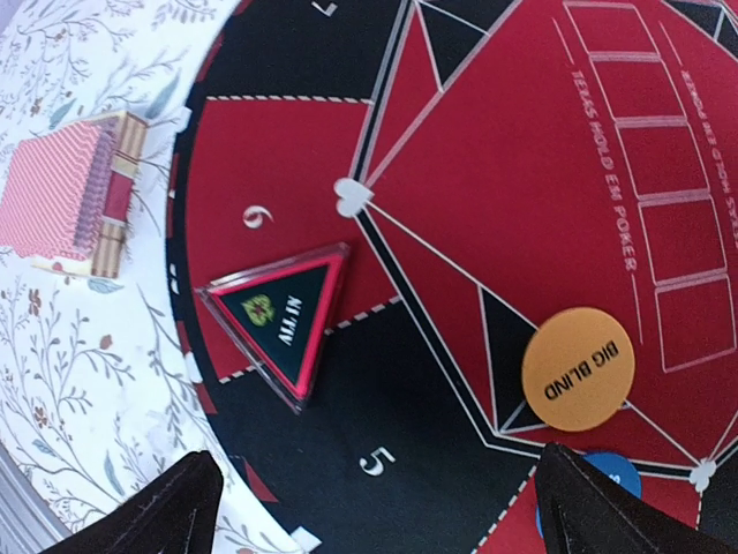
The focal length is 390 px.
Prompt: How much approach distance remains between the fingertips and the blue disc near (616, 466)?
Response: 19 millimeters.

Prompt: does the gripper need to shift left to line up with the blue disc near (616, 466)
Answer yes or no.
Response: No.

